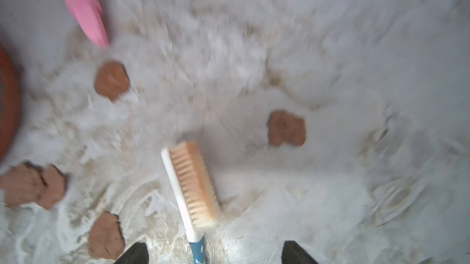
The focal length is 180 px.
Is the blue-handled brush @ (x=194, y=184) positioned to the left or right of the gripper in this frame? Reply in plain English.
I'd say left.

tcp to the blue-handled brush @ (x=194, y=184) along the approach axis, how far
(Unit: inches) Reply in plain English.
Around 2.8 inches forward.

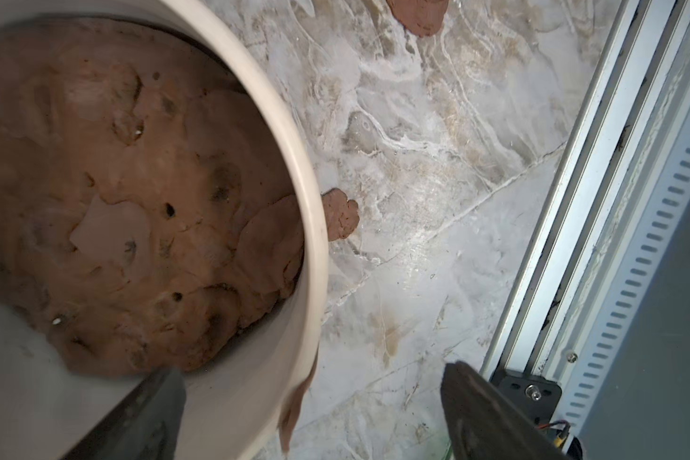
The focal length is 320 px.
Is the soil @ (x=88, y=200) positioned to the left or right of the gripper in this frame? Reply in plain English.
I'd say left.

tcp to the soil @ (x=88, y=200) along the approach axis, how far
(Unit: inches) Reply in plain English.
Around 3.0 inches forward.

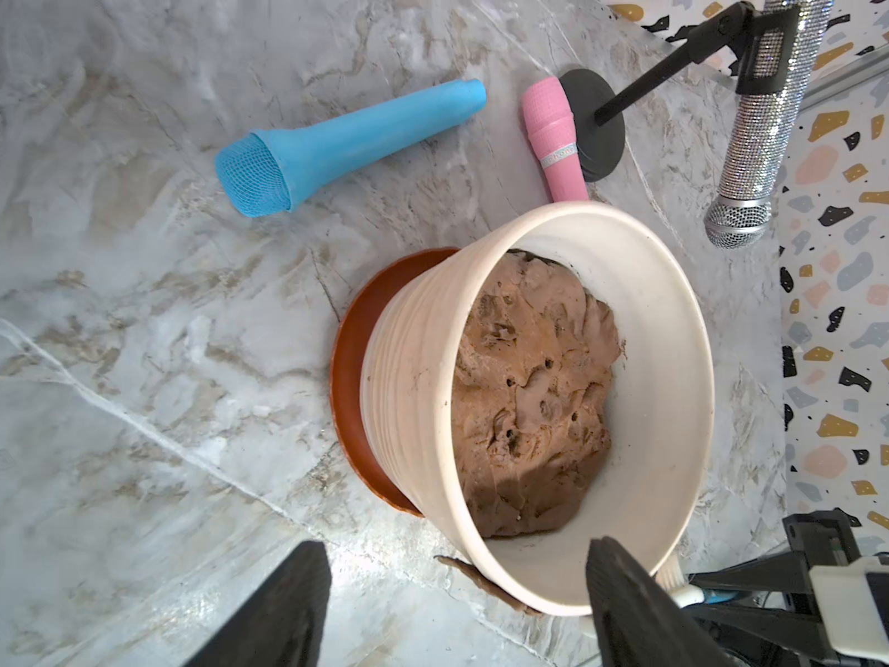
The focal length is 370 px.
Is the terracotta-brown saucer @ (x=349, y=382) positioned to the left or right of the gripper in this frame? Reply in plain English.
I'd say left.

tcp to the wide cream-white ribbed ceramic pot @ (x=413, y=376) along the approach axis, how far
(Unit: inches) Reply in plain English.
Around 3.6 inches forward.

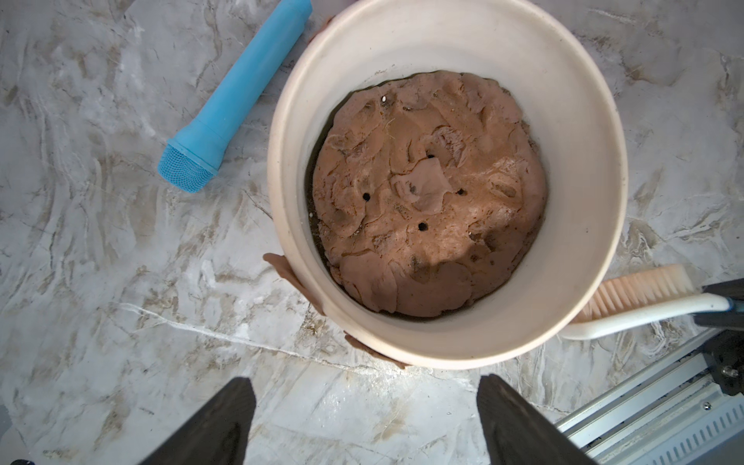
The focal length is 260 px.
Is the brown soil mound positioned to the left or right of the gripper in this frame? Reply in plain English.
I'd say right.

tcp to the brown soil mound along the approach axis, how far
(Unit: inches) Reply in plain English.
Around 5.0 inches forward.

